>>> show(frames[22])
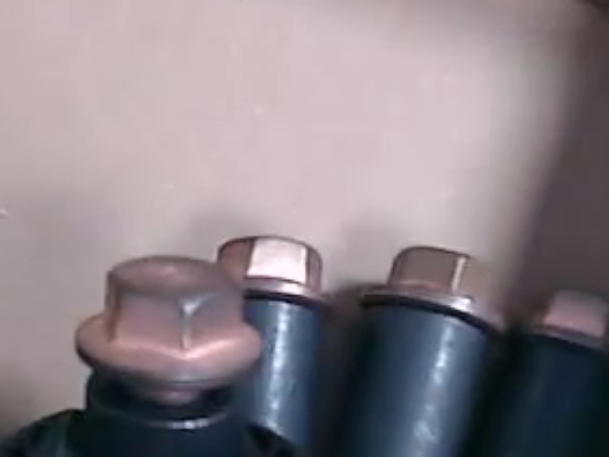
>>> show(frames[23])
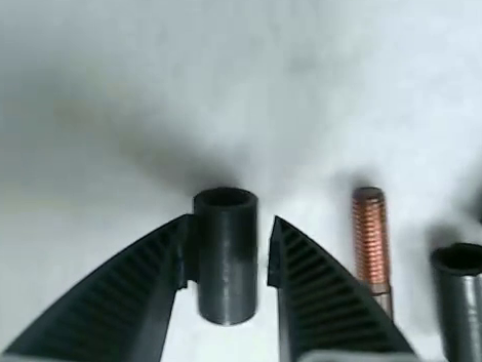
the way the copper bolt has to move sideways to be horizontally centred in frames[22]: right.
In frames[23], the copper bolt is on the right.
